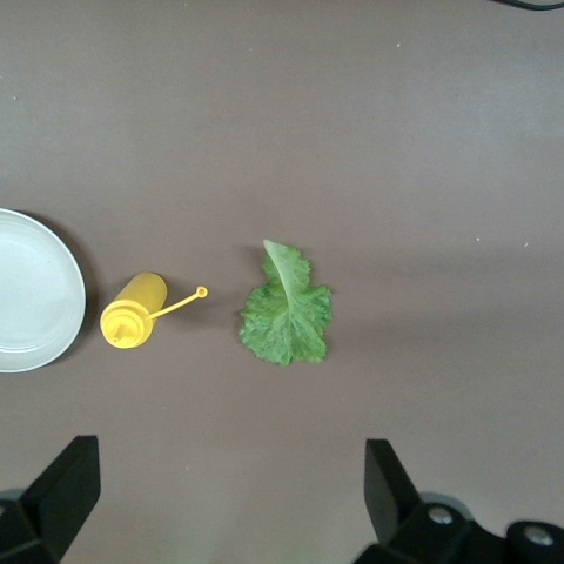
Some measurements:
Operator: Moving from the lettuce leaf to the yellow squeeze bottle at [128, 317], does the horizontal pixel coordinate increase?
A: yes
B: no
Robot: B
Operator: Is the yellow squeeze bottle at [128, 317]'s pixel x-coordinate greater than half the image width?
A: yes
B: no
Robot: B
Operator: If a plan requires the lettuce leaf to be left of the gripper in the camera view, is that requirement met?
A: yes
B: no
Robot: B
